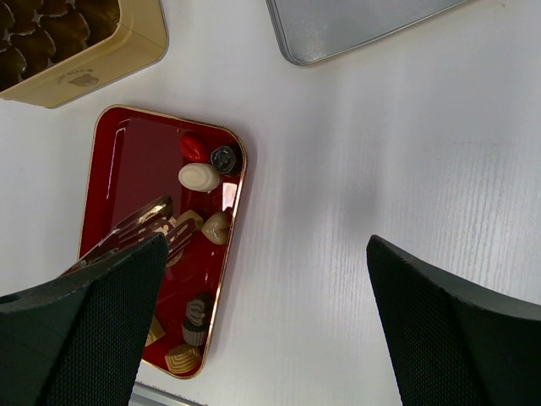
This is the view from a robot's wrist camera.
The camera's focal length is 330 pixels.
If only the right half of the picture were blacked out, would the red tray at (138, 161) be mostly blacked out too?
Answer:
no
Someone who gets it wrong says the tan heart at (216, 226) is on which side of the gripper in the camera view, left or right?
Answer:
right
Should an alarm that triggers when the tan heart is left of the gripper in the camera view stay silent?
Answer:
no
Rotate the picture 90 degrees anticlockwise: which edge, top or bottom, is the red tray at (138, 161) now closer to?
Answer:
bottom
